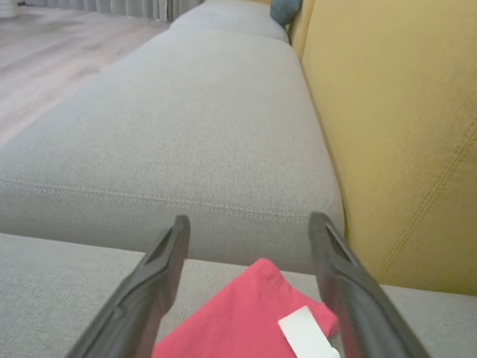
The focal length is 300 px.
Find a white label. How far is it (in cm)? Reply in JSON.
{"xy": [307, 340], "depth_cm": 21.2}
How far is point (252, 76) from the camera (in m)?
0.76
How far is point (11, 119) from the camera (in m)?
1.18
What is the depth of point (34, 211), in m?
0.40
